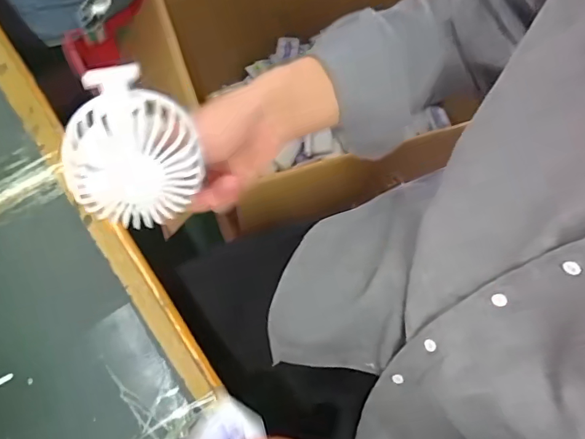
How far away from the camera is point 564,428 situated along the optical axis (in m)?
0.370

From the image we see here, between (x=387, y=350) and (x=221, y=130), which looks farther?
(x=387, y=350)

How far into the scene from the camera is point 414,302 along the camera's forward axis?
44.3 cm

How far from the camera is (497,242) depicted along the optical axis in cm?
37.8

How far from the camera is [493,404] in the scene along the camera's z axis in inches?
15.78

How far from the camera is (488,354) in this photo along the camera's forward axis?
39.8 cm

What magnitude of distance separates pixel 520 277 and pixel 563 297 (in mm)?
34

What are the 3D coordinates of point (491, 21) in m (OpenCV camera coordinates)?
(0.151, -0.153, 0.388)

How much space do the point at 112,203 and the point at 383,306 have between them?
288 mm

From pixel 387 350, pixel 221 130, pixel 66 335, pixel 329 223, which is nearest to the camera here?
pixel 221 130

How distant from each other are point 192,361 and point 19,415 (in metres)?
0.147

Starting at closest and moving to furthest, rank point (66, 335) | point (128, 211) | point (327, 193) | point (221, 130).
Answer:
1. point (128, 211)
2. point (221, 130)
3. point (66, 335)
4. point (327, 193)

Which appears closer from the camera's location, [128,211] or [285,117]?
[128,211]

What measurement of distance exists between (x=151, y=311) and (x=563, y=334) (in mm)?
322

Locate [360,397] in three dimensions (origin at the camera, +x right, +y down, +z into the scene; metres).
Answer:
(0.071, 0.196, 0.504)

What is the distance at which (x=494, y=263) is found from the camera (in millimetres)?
387

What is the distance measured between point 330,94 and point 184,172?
5.71 inches

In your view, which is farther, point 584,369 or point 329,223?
point 329,223

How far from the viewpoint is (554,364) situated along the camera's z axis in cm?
37.3

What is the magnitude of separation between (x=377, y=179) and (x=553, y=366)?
13.27 inches

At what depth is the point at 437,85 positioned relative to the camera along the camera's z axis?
402mm

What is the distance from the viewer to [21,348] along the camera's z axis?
35.6cm

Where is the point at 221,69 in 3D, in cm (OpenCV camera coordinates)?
(-16.2, -32.8, 100.8)
